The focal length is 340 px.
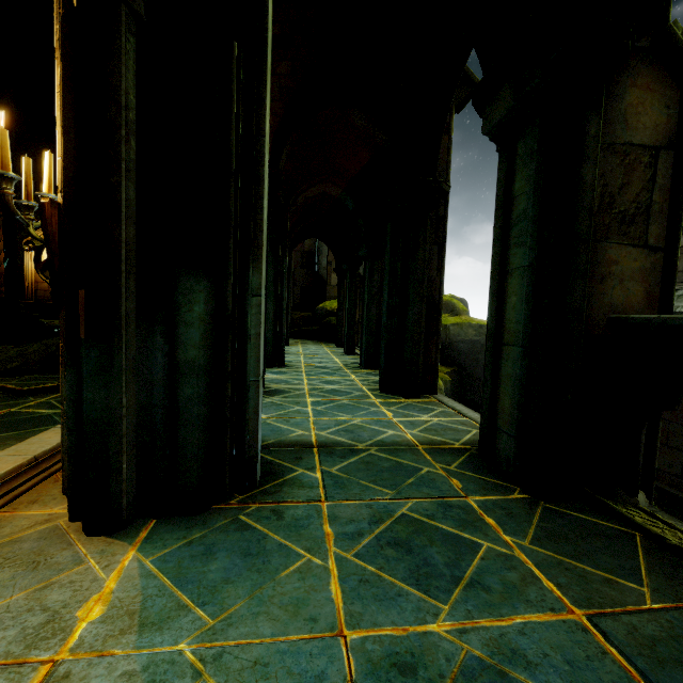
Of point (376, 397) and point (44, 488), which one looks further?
point (376, 397)

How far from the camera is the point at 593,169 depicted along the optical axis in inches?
88.4

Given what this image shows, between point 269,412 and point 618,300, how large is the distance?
364cm

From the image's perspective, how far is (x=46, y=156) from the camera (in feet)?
7.41

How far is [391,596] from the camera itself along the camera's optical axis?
60.2 inches

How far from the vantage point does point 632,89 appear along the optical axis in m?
2.33

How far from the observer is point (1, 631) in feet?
4.23

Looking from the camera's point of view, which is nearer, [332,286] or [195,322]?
[195,322]

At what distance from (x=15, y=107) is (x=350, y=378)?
77.7ft

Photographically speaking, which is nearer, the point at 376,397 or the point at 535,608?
the point at 535,608

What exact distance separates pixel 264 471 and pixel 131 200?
6.70 ft

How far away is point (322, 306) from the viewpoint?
1855 centimetres

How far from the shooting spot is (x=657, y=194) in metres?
2.41

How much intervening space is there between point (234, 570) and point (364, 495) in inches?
39.2

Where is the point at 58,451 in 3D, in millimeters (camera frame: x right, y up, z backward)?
(-2241, -874, -2701)

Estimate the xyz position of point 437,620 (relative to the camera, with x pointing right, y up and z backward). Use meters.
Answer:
(0.40, -1.15, -1.41)

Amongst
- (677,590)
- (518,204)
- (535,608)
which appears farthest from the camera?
(518,204)

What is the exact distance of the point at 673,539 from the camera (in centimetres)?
196

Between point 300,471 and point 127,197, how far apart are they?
7.09ft

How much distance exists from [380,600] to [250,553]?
696mm

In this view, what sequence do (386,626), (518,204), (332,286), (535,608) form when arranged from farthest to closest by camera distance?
(332,286) → (518,204) → (535,608) → (386,626)

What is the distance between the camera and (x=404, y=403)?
509cm

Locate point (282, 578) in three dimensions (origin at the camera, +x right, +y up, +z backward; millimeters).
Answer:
(-278, -1114, -1603)
